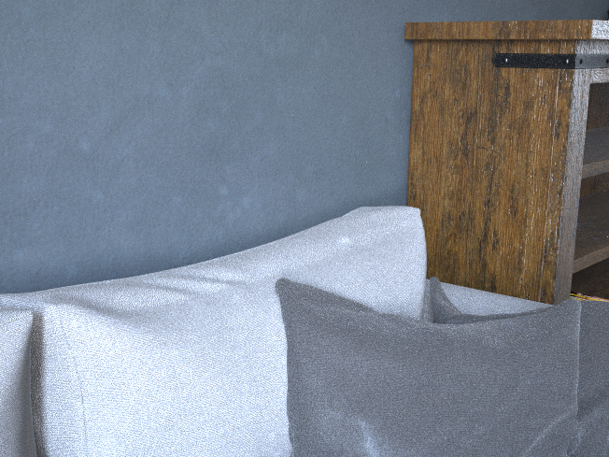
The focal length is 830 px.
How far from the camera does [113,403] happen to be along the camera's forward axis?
109cm

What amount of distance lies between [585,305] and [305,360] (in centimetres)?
58

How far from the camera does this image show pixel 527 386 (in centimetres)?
123

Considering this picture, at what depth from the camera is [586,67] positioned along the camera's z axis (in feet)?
5.98

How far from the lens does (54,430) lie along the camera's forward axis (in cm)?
110

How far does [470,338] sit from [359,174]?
0.79m

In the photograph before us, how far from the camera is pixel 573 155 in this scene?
1.85 metres

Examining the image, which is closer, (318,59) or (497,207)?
(318,59)

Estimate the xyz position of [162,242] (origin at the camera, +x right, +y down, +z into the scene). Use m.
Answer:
(-0.27, 0.03, 1.54)

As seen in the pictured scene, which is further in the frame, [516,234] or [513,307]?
[516,234]

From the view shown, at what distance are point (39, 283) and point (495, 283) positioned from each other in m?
1.10

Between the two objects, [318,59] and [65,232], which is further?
[318,59]

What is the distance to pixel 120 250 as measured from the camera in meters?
1.47

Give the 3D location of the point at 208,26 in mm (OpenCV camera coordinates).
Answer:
(-180, -378, 1548)

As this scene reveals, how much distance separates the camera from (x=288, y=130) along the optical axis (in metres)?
1.76

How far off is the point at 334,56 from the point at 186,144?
47 centimetres

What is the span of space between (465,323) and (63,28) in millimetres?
830

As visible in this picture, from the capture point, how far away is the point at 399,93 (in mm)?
2053

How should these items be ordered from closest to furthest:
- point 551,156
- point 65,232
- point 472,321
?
point 65,232 → point 472,321 → point 551,156

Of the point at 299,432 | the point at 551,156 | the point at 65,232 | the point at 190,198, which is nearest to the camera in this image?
the point at 299,432

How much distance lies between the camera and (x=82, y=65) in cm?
135

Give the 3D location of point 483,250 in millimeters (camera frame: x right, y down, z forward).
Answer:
(425, 54, 1996)

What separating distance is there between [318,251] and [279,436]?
372 mm
